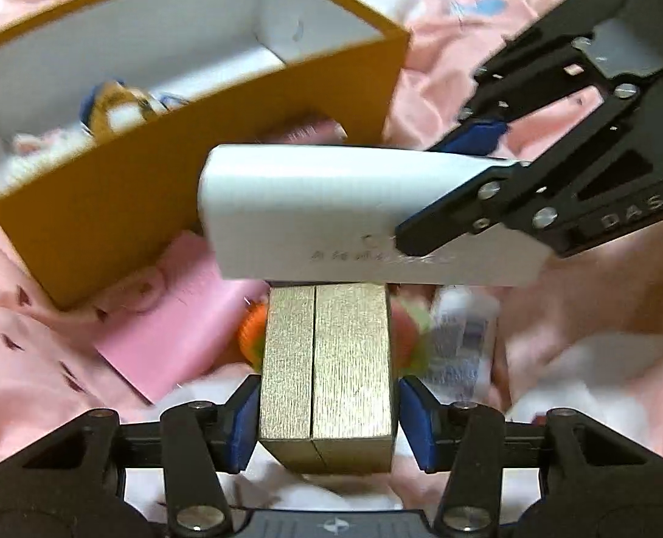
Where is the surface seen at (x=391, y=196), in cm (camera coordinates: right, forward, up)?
(2.3, 17.5, 2.8)

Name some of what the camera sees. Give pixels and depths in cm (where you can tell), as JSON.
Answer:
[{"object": "gold box", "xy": [329, 371], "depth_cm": 13.9}, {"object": "orange-green toy", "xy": [250, 334]}, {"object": "pink envelope", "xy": [174, 322], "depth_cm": 26.6}, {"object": "small tube", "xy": [461, 346]}]

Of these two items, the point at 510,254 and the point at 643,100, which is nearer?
the point at 643,100

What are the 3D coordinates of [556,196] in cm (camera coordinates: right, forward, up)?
(7.3, 13.4, 2.4)

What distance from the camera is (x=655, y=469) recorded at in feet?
0.197

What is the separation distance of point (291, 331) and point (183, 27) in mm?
383

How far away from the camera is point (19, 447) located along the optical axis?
152 mm

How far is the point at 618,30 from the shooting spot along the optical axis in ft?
0.444

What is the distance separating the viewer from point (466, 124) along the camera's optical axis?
19.2 centimetres

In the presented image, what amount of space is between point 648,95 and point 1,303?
1.136 ft

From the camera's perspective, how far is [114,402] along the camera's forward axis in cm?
24.6

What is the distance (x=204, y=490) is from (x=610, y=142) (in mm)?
152

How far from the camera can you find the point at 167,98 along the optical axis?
38.6cm

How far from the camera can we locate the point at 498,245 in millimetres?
189

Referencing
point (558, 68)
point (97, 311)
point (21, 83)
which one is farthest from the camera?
point (21, 83)

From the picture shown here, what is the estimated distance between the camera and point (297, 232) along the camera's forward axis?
0.185 meters

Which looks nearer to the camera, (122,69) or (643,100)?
(643,100)

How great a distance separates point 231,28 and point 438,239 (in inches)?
15.22
